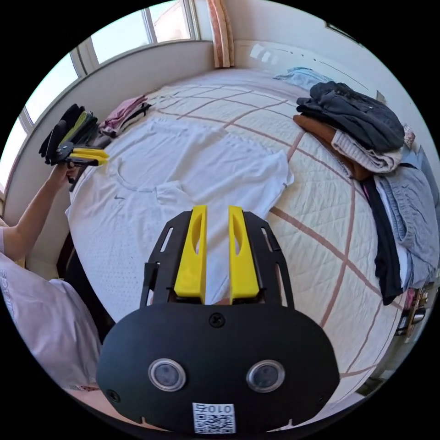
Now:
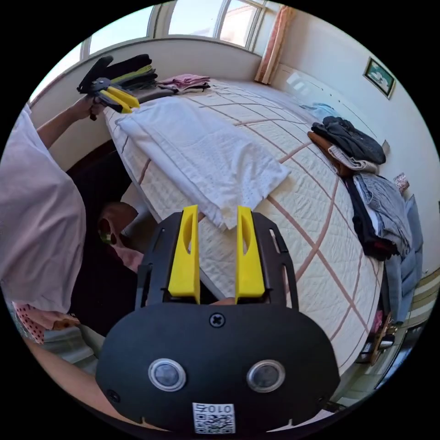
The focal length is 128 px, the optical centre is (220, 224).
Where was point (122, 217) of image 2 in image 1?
hidden
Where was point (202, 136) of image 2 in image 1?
[124, 240]
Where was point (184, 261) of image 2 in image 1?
moved
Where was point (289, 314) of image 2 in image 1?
on the gripper
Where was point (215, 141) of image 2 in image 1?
[136, 248]
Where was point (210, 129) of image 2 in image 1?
[130, 217]
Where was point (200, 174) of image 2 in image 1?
hidden
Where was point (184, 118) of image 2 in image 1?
[108, 200]
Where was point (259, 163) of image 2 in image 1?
hidden
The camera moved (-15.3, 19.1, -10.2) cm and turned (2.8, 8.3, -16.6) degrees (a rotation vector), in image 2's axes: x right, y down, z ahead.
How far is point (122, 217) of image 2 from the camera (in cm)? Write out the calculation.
Same point in image 1: hidden, so can't triangulate
Depth by eye ~ 44.4 cm
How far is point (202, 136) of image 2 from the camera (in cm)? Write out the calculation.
Same point in image 1: (124, 240)
Lens distortion: too large to triangulate
Depth by eye ~ 26.1 cm
